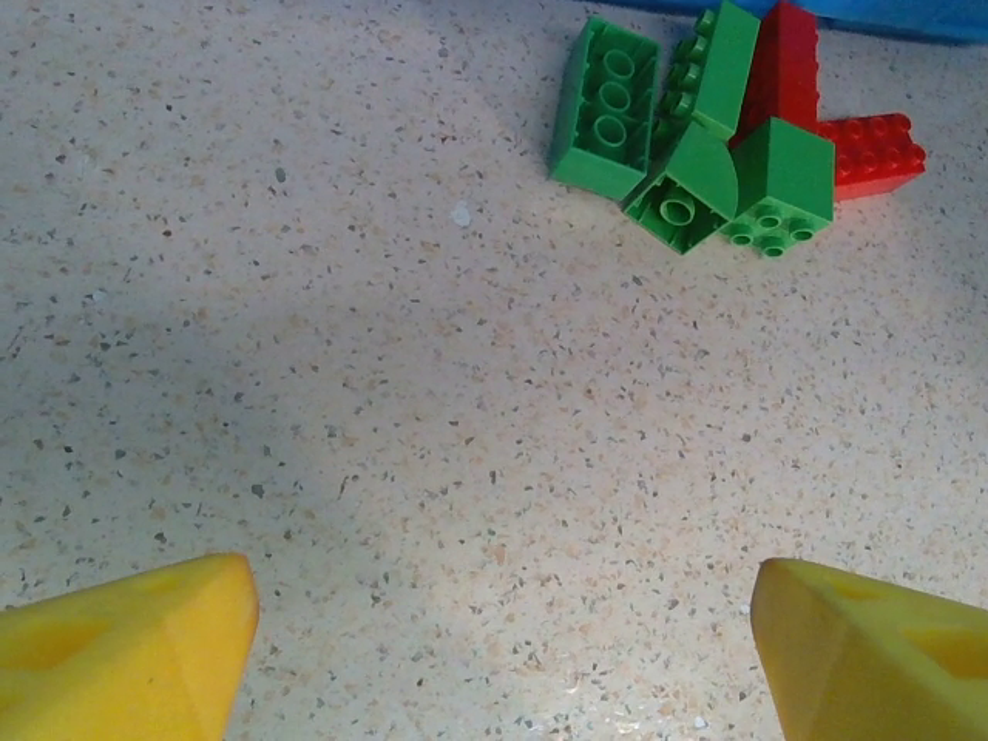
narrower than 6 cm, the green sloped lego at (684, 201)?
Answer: yes
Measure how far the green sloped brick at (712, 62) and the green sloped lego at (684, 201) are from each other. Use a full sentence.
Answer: The green sloped brick at (712, 62) and the green sloped lego at (684, 201) are 6.0 cm apart.
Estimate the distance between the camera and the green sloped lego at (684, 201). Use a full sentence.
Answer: The range from the camera to the green sloped lego at (684, 201) is 22.3 cm.
